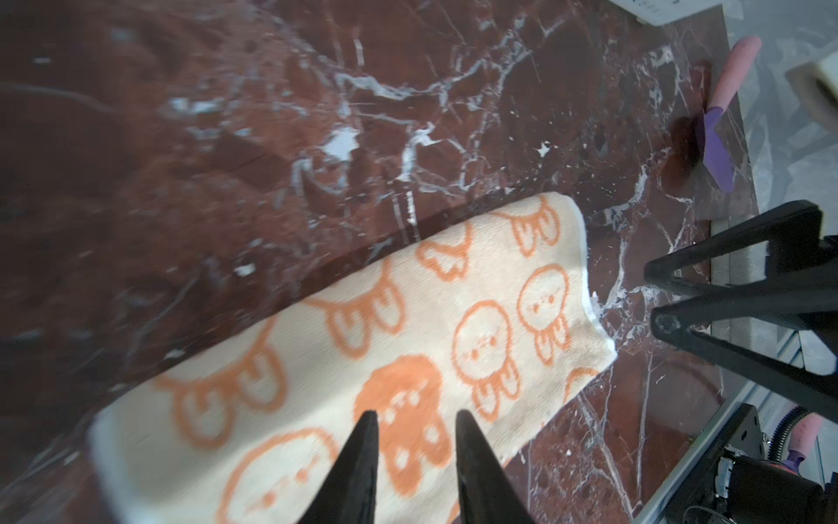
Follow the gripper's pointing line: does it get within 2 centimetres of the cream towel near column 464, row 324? No.
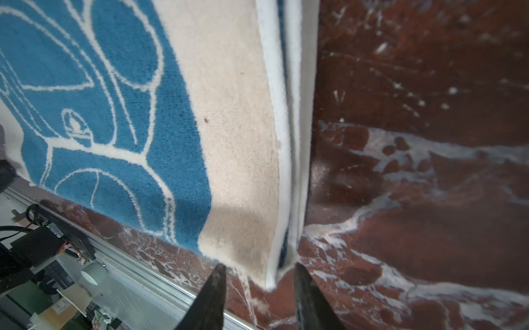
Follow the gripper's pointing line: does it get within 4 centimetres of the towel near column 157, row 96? No.
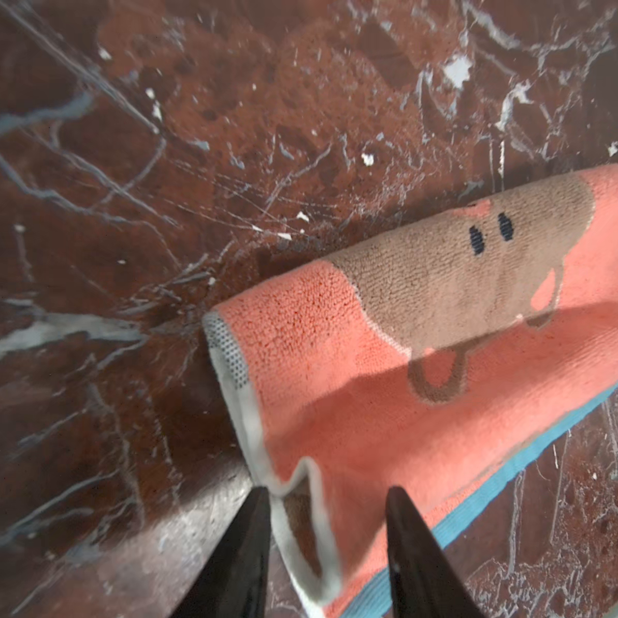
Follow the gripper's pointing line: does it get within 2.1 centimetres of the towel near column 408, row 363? No.
